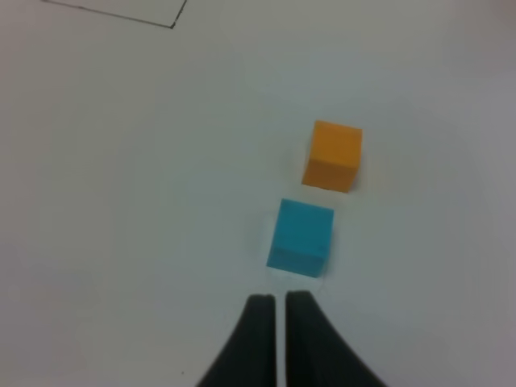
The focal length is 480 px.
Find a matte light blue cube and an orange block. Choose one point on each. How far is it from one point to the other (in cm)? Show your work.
Matte light blue cube: at (300, 249), depth ≈ 34.3 cm
Orange block: at (335, 149), depth ≈ 38.8 cm
Offset in the image plane ≈ 8.2 cm
Depth offset = 38.8 − 34.3 = 4.5 cm
Total distance = √(offset in the image plane² + depth offset²) = √(8.2² + 4.5²) = 9.4 cm
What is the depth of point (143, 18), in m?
0.52
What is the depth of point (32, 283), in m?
0.34
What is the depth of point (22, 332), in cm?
32.5
